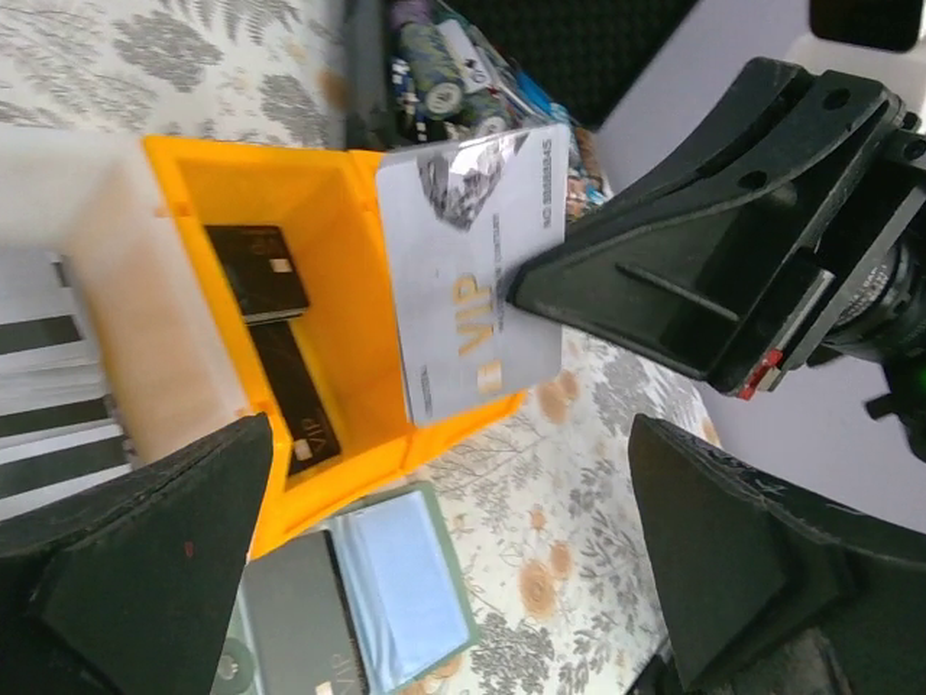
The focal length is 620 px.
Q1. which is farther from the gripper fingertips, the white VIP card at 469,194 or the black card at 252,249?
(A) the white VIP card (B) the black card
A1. (B)

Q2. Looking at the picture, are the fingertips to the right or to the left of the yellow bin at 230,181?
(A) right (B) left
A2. (A)

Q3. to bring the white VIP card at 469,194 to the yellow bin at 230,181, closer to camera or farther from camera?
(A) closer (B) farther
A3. (B)

